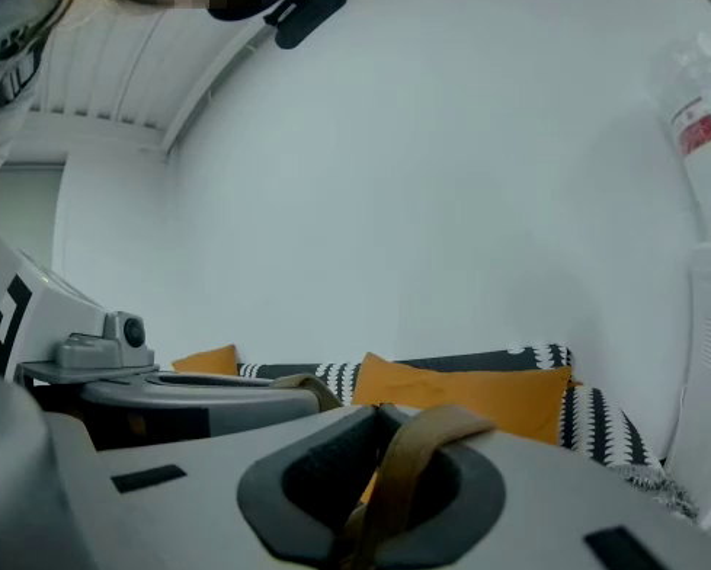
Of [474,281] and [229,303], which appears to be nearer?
[474,281]

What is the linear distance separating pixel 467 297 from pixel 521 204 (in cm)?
30.4

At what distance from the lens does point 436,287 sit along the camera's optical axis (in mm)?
630

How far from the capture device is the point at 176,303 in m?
1.717

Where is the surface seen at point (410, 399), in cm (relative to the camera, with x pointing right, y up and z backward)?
(11.9, -25.4, -44.2)

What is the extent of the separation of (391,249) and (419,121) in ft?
1.459

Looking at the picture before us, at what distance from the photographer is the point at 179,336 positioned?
5.431 feet

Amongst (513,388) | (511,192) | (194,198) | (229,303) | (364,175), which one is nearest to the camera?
(513,388)

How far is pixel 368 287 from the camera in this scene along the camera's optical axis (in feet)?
2.480

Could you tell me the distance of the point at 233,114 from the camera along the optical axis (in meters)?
1.225

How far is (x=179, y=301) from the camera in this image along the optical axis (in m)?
1.705

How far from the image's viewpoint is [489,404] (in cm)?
32.3

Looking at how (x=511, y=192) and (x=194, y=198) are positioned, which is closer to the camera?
(x=511, y=192)

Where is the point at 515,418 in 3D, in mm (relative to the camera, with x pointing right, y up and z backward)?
(267, -227, -279)

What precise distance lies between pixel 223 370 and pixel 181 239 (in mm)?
1277

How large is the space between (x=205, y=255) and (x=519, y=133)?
1782mm

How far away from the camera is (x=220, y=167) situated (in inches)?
50.49

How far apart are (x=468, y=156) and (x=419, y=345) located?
1.984ft

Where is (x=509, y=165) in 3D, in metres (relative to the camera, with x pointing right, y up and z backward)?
(0.423, 0.344, -0.487)

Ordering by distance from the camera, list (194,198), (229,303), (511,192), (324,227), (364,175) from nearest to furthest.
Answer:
(511,192), (364,175), (324,227), (229,303), (194,198)

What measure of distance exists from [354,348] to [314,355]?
209 millimetres

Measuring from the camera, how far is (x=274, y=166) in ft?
3.234

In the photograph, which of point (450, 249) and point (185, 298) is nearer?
point (450, 249)
